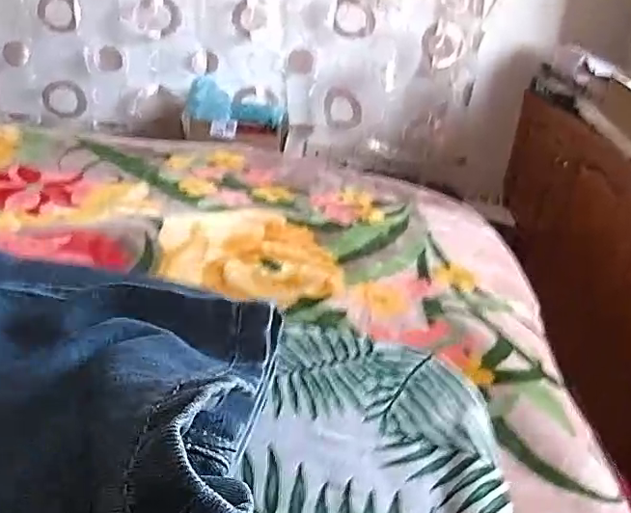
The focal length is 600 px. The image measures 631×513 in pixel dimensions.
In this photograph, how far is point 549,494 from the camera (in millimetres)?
607

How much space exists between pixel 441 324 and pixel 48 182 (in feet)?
2.349

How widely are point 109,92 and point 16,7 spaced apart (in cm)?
43.6

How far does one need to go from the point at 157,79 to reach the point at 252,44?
1.089ft

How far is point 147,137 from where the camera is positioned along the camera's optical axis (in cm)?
199.4

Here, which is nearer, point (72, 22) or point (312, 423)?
point (312, 423)

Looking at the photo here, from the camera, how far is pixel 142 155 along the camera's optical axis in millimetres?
1230

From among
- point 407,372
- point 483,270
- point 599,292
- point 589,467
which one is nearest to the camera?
point 407,372

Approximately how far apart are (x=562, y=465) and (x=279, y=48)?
1.588 metres

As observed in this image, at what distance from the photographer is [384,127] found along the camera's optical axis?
1.986 m

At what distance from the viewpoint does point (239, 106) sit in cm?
189.9

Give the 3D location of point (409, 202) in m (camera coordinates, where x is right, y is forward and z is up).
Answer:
(0.206, 1.307, 0.120)

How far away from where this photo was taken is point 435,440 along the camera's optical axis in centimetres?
28.6

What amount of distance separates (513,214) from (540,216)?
6.72 inches

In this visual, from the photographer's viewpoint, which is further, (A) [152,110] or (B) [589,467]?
(A) [152,110]

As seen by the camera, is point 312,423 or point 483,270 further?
point 483,270

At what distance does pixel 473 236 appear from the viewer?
1218mm

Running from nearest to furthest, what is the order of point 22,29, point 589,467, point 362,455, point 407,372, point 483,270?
point 362,455 → point 407,372 → point 589,467 → point 483,270 → point 22,29

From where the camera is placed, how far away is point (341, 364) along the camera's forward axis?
0.305 meters

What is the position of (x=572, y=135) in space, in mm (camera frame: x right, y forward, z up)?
(785, 1686, 381)

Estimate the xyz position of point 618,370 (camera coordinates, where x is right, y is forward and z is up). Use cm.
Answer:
(77.1, 136.0, -23.3)

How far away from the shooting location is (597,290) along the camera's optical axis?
4.931ft

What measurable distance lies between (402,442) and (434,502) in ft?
0.117
